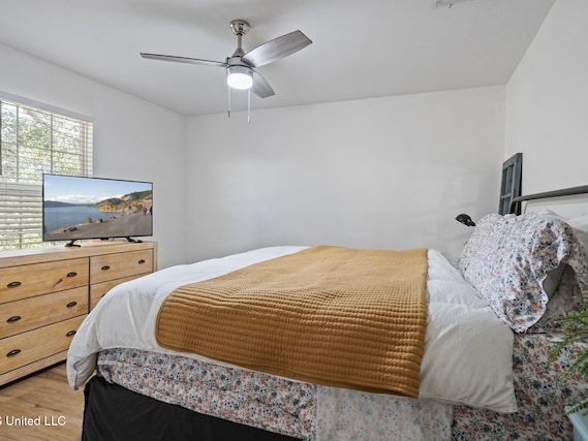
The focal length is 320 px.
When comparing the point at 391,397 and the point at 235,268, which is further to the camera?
the point at 235,268

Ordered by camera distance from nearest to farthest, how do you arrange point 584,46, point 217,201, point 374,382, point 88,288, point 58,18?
point 374,382 → point 584,46 → point 58,18 → point 88,288 → point 217,201

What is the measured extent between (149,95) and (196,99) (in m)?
0.52

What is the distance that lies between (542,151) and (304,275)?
6.21 ft

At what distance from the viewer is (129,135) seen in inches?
147

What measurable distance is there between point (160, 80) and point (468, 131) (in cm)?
323

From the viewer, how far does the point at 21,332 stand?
2311 millimetres

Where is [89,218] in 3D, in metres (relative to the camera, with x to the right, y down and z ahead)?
(-1.85, -0.02, 2.96)

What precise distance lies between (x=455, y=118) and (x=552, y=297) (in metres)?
2.77

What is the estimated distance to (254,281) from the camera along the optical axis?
163 centimetres

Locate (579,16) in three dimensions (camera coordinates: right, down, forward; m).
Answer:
(1.52, -1.09, 1.64)

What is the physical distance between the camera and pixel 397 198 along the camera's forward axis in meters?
3.56

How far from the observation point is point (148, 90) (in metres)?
3.57

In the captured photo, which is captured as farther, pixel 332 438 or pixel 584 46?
pixel 584 46

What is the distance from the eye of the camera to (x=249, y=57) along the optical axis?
2183 millimetres

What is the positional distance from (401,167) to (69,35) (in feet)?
10.5

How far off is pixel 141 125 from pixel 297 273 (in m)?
3.08

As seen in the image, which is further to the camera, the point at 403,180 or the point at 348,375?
the point at 403,180

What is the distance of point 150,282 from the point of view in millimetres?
1575

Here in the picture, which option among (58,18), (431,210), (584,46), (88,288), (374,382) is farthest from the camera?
(431,210)

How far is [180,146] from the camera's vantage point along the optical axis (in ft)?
14.9

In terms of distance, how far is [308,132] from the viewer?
12.9 feet

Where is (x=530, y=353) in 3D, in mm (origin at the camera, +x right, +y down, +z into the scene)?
(760, 427, 991)
